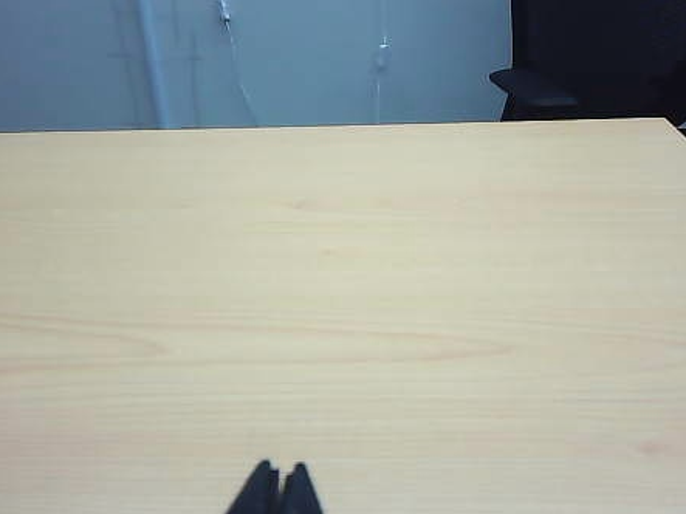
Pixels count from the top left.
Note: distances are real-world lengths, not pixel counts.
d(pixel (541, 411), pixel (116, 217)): 35.9 cm.
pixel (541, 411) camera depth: 34.4 cm.
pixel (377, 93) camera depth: 185.7 cm.
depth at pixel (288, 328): 41.2 cm.
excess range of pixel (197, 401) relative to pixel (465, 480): 5.3 cm.
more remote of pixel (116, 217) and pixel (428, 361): Pixel (116, 217).
